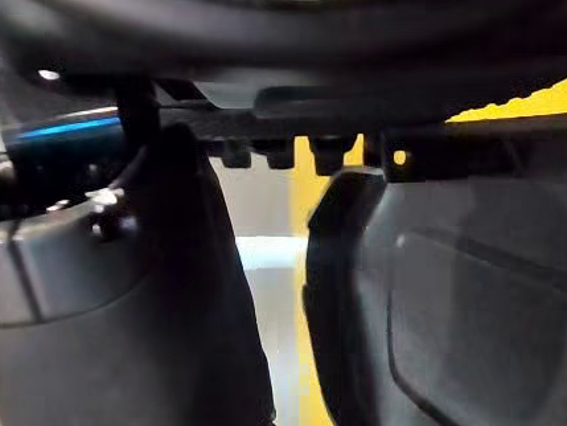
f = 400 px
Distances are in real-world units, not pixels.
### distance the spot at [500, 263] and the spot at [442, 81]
It comes to 7.5 centimeters.

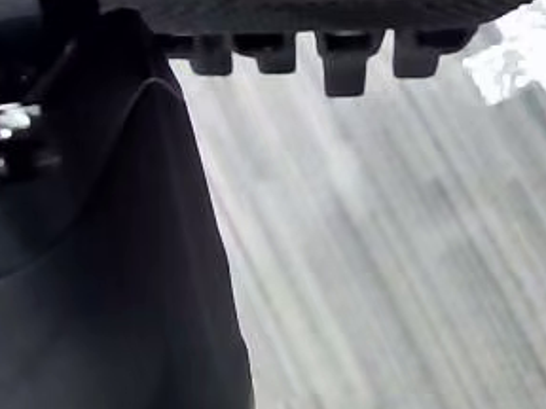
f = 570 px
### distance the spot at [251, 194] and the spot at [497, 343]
It comes to 35.5 centimeters.

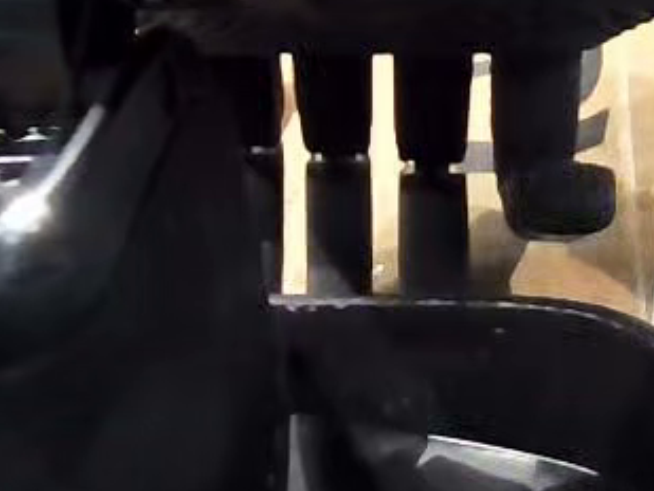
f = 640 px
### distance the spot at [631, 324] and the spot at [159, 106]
It comes to 8.1 centimeters.

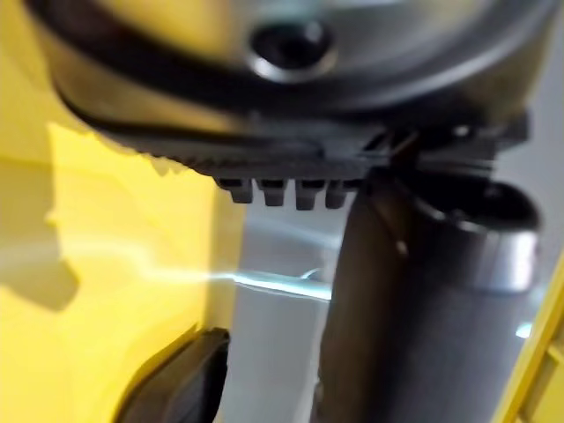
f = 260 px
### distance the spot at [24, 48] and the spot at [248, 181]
It comes to 10.8 centimeters.

